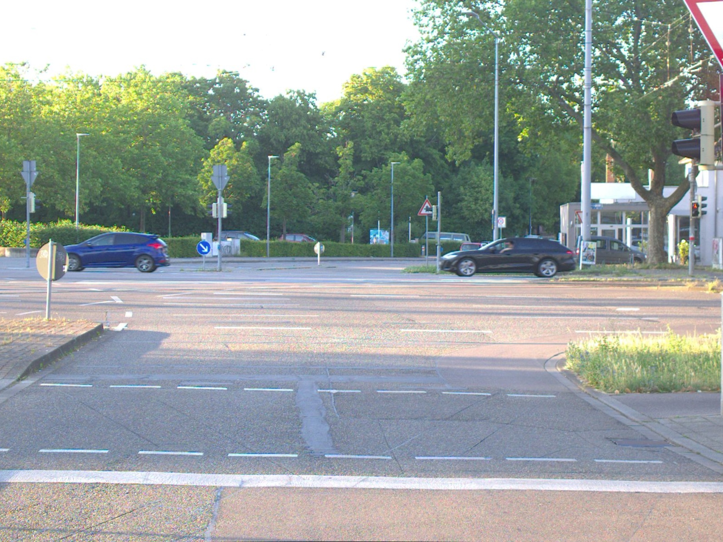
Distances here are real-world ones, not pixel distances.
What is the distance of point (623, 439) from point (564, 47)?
5172 centimetres

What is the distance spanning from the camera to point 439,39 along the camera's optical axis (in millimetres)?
67964

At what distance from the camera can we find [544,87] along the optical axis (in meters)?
64.2

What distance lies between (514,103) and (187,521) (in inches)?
2598

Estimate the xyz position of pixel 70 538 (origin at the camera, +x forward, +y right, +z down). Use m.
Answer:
(8.14, -1.54, 1.40)

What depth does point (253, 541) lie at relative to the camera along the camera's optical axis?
8152 mm

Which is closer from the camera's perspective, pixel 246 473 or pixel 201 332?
pixel 246 473

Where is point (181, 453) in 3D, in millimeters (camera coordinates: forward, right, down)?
(11507, -1341, 1350)

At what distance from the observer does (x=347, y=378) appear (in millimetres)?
17268

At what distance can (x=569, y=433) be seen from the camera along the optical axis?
44.1ft

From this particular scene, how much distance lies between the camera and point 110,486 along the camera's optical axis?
32.3ft

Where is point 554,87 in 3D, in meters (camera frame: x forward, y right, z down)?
(64.09, 7.97, -7.54)

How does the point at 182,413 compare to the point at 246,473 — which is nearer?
the point at 246,473

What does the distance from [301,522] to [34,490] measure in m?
1.84

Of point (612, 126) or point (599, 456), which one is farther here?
point (612, 126)

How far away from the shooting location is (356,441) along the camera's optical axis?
40.6 feet

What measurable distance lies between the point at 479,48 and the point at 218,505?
57.6m

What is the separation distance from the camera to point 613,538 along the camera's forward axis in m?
8.37

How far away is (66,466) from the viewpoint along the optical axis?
1066 centimetres

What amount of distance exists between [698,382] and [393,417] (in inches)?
174

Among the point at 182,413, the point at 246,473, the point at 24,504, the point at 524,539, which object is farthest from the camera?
the point at 182,413

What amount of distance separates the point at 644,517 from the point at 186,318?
1861 cm

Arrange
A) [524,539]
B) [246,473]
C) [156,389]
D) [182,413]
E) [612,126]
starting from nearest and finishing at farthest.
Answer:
[524,539] < [246,473] < [182,413] < [156,389] < [612,126]
